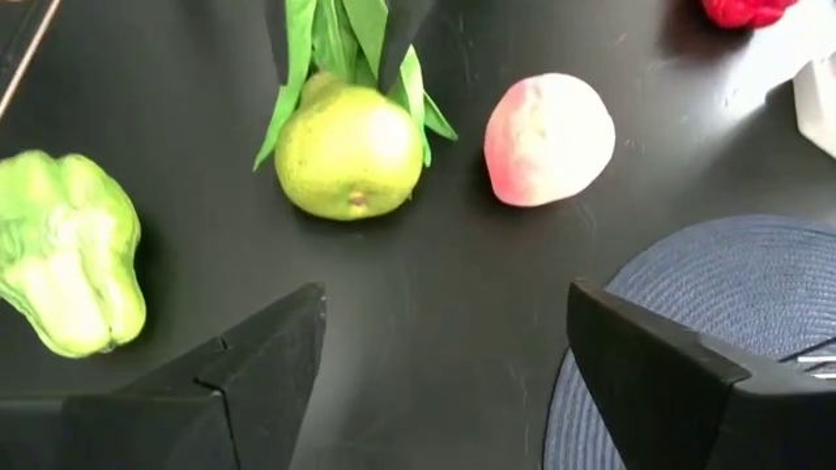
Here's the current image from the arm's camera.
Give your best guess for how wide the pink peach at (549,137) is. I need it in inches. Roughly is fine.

Just about 3 in.

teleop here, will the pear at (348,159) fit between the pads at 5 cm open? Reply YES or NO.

NO

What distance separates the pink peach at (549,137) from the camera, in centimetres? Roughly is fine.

The pink peach at (549,137) sits about 23 cm away.

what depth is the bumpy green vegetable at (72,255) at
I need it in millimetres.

190 mm or so.

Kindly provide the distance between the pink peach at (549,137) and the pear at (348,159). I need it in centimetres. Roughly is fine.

Just about 11 cm.

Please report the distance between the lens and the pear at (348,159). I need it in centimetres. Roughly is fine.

21 cm or so.

